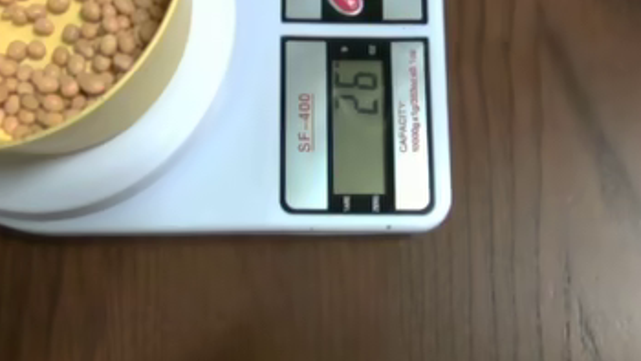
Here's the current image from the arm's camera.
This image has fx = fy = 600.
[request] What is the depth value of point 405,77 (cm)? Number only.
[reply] 23
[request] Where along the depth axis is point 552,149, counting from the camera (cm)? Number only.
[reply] 23
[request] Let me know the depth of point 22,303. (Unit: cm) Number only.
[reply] 23
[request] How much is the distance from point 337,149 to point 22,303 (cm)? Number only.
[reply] 14
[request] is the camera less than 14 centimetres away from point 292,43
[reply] no
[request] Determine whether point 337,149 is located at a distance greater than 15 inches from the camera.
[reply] no
